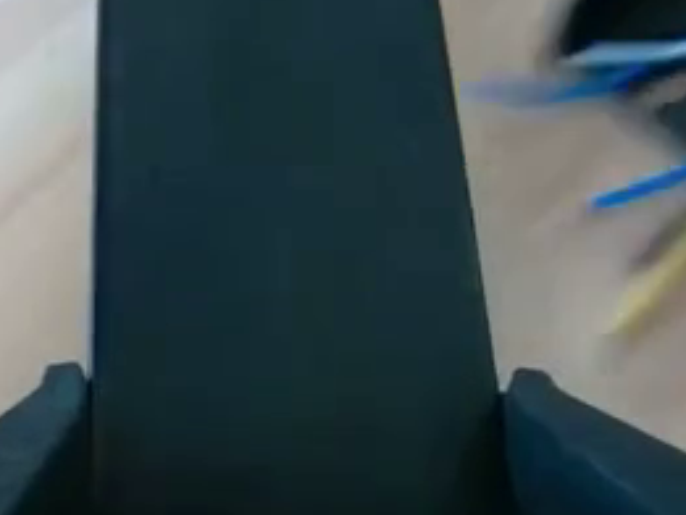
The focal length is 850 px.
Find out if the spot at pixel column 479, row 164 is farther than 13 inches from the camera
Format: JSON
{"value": false}
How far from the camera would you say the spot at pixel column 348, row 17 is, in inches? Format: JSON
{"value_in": 4.8}
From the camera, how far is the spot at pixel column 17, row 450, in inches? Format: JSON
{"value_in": 3.1}
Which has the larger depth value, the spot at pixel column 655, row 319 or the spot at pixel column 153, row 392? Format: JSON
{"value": "spot at pixel column 655, row 319"}
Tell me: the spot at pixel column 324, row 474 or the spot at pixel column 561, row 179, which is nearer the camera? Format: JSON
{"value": "spot at pixel column 324, row 474"}
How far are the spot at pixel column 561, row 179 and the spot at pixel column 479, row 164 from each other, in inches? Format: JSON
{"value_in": 0.6}
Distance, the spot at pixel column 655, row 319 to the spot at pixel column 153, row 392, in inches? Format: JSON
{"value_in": 4.1}
